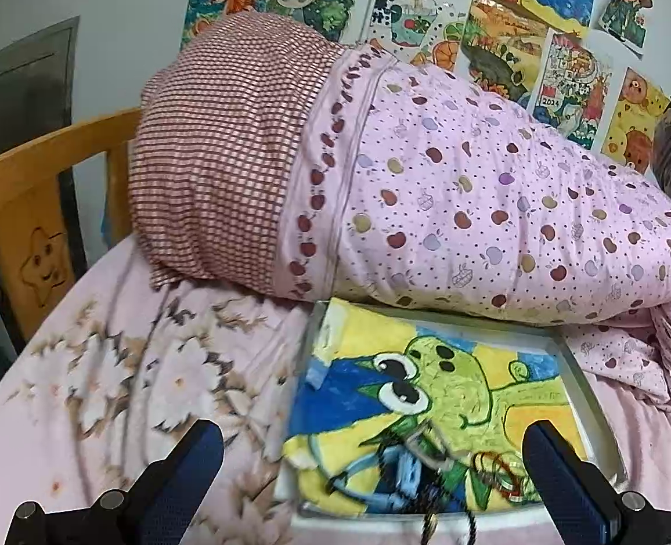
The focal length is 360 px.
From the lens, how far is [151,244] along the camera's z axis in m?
0.419

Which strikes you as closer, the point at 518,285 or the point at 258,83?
the point at 518,285

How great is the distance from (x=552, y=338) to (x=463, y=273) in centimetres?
21.2

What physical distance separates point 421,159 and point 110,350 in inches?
16.09

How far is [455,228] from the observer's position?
0.366m

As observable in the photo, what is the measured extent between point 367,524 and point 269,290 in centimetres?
28.9

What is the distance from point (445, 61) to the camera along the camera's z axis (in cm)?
87.5

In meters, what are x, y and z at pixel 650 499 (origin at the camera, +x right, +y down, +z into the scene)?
(0.365, 0.250, 0.223)

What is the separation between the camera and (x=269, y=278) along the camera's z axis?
41.8cm

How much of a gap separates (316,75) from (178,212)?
23.8 centimetres

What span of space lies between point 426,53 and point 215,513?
1.101 m

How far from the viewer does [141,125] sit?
0.399 m

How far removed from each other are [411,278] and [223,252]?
0.722 feet

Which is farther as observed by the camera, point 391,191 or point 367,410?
point 391,191

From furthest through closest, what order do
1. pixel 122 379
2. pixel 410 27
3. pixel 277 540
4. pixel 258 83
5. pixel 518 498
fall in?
1. pixel 410 27
2. pixel 258 83
3. pixel 122 379
4. pixel 518 498
5. pixel 277 540

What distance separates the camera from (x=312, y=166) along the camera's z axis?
1.213 ft

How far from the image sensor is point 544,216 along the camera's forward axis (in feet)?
1.180

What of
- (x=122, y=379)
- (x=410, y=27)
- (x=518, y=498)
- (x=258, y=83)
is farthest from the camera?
(x=410, y=27)

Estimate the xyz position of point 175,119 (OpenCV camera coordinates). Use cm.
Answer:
(-20.4, -19.7, 39.0)

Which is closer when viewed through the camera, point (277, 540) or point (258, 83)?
point (277, 540)

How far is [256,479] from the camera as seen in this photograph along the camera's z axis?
0.840 feet

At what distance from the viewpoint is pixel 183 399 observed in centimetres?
31.1

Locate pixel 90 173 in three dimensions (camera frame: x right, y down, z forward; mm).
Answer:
(-908, -397, 1058)
